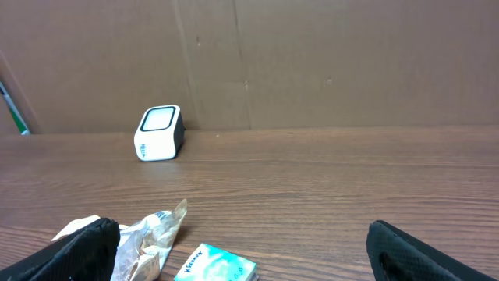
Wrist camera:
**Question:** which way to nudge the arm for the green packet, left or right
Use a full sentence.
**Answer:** The side of the gripper that the green packet is on is the left.

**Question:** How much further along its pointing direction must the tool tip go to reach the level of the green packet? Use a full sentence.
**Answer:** In the pointing direction, the distance still to close between the jaws and the green packet is 11.4 centimetres.

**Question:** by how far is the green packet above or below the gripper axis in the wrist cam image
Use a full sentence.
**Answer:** In the tool frame, the up-or-down offset from the tool line to the green packet is 15.9 centimetres down.

